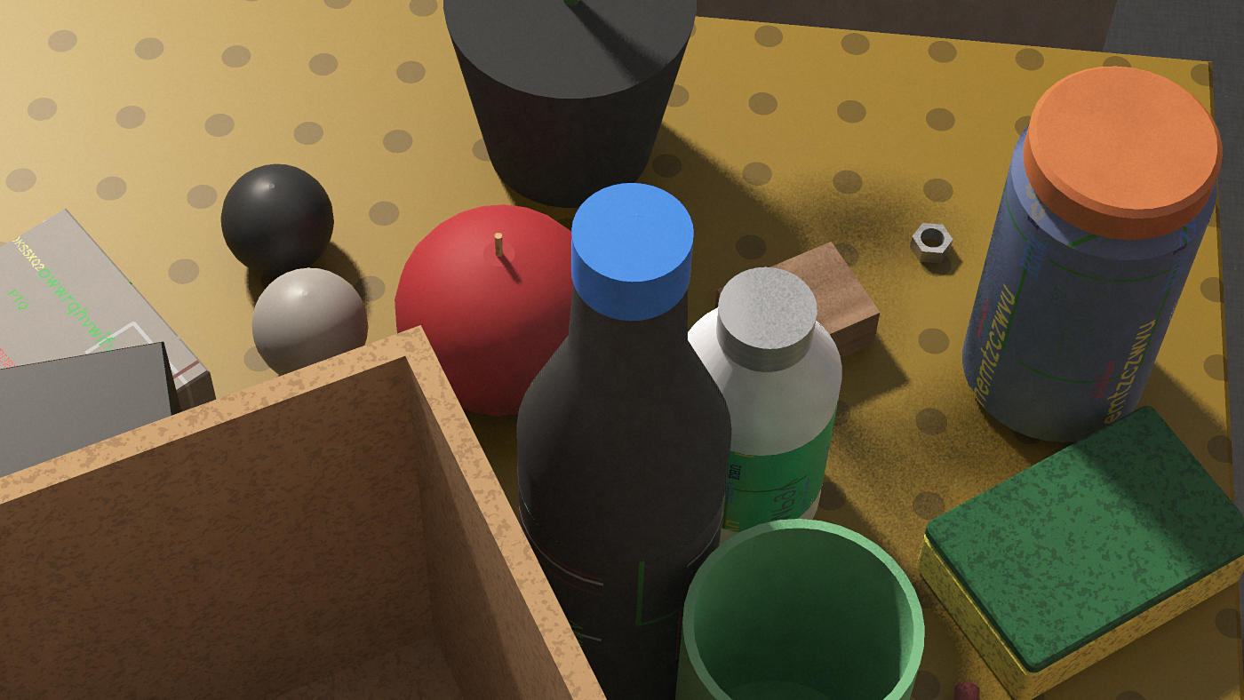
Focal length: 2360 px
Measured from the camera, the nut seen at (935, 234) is 0.863 m away.
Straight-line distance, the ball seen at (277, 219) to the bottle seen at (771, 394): 0.201 m.
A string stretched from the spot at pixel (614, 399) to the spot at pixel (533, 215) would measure 0.190 m.
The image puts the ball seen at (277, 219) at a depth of 0.820 m.
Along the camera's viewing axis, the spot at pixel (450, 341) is 0.773 m out.
